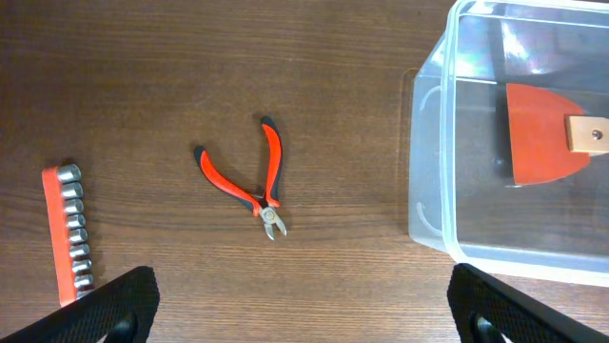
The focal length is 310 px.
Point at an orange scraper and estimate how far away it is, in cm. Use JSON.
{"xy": [557, 136], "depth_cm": 29.7}
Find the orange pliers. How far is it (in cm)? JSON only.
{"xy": [263, 204], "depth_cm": 27.5}
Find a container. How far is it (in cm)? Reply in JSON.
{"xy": [527, 232], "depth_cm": 28.3}
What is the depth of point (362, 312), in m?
0.268
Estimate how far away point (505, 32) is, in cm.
23.5
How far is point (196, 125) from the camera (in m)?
0.292
